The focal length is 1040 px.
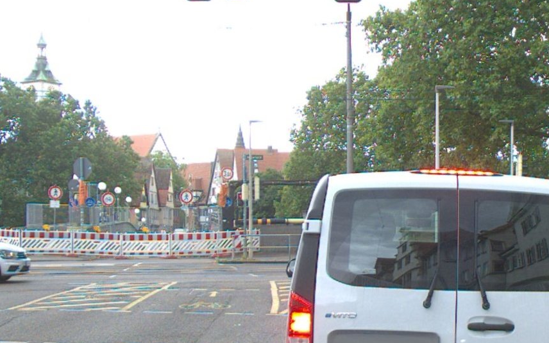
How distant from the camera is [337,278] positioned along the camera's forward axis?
5.11 meters

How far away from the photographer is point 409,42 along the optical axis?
43.9 m

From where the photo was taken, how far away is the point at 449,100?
4162 centimetres

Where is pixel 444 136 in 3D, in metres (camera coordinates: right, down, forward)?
(8.40, -1.69, 50.76)

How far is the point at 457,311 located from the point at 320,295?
2.23ft

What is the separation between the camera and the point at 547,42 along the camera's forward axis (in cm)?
4571

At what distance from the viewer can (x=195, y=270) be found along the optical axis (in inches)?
1517

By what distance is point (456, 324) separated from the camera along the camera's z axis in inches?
198

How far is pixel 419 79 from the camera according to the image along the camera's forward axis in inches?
1633

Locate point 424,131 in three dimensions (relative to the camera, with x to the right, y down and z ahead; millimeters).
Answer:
(6405, -1664, 44013)

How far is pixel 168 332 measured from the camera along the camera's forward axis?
54.1 feet

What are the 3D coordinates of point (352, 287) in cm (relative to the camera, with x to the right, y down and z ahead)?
(39, 55, 513)

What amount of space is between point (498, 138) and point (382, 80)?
7709 millimetres

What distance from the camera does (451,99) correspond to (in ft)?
137

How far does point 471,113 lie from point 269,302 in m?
20.6
